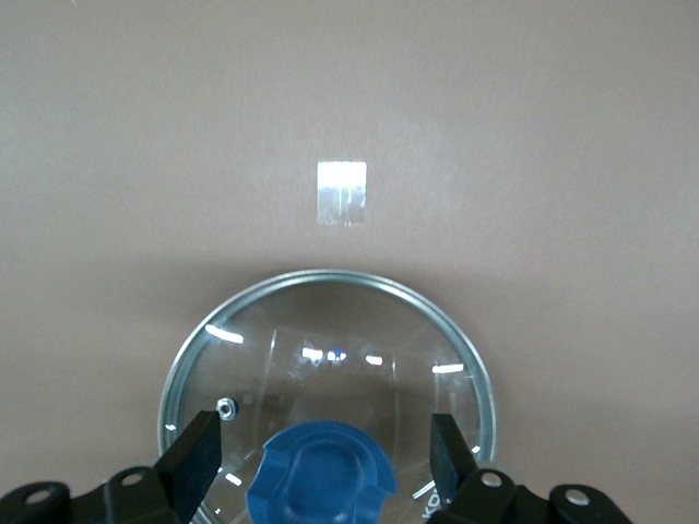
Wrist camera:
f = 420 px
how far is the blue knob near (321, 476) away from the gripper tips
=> ~2.3 centimeters
